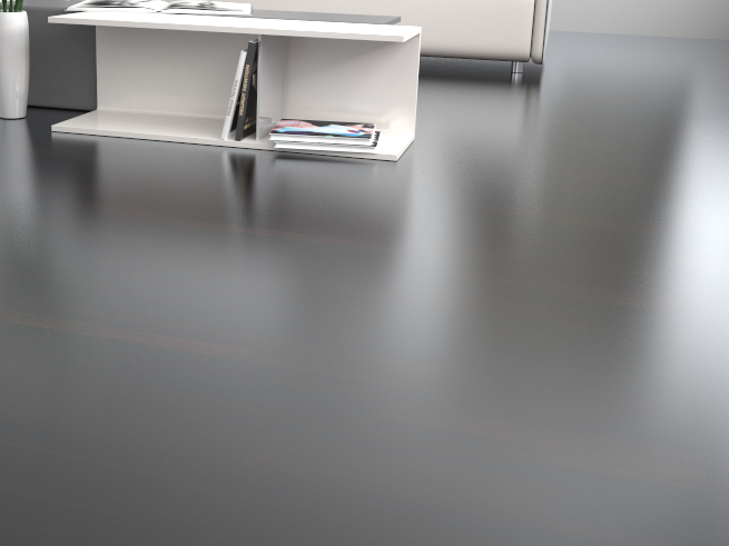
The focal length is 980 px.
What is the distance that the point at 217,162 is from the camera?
2368 millimetres

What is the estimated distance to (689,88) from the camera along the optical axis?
156 inches

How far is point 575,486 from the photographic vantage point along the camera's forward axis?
41.6 inches

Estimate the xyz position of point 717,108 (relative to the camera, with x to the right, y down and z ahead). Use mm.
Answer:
(1232, -581, 3509)

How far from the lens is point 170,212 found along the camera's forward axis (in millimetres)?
1935

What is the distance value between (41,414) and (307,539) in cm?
38

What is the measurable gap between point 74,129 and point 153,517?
1.88 metres

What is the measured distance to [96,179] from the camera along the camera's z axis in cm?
216

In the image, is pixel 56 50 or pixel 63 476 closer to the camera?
pixel 63 476

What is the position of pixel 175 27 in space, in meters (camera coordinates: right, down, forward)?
(-0.49, -0.64, 2.47)

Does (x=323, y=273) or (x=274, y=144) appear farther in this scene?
(x=274, y=144)

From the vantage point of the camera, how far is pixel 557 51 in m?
5.12

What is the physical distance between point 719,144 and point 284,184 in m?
1.39

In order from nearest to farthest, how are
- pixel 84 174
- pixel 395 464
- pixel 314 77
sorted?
pixel 395 464, pixel 84 174, pixel 314 77

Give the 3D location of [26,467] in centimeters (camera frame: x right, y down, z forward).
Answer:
(-35, 20, 101)

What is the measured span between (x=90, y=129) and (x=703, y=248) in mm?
1595

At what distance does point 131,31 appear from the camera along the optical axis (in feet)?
9.18

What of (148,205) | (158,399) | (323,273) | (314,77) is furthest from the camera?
(314,77)

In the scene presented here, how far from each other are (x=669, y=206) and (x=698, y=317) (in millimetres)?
685

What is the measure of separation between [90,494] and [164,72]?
2035mm

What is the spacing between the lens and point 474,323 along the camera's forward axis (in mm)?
1469

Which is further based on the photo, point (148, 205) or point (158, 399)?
point (148, 205)

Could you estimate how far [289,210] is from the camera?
199cm
